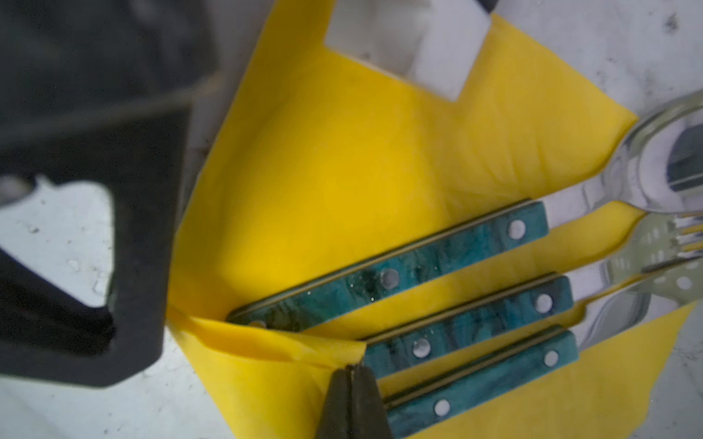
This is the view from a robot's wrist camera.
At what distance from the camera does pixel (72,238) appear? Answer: I'd say 3.8 in.
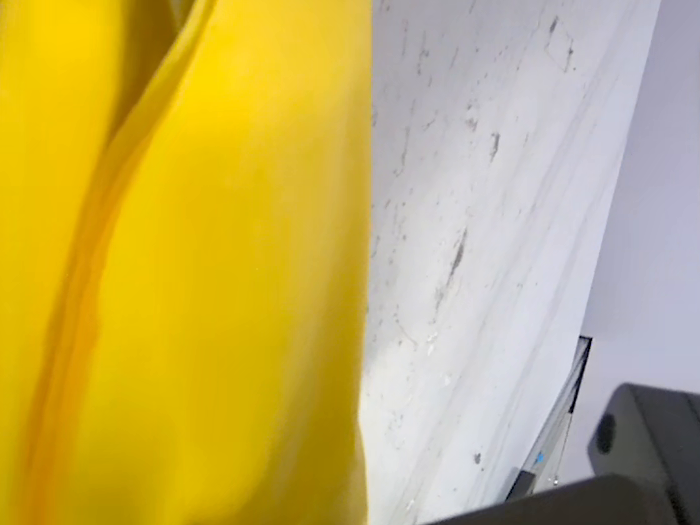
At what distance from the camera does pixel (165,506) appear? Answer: I'd say 4.1 in.
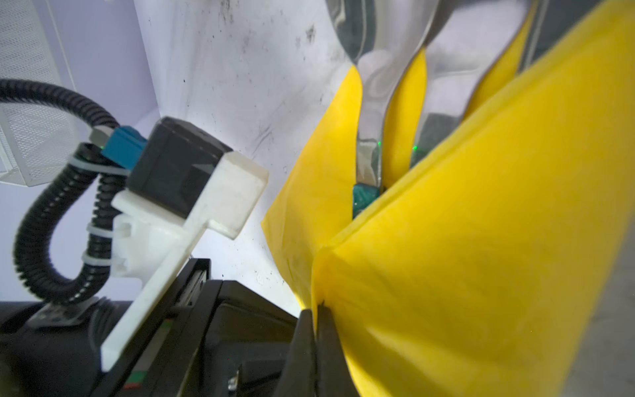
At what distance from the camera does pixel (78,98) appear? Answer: I'd say 4.0 in.
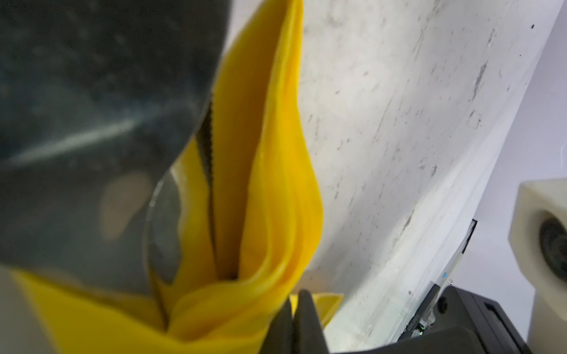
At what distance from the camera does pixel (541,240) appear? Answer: I'd say 3.8 in.
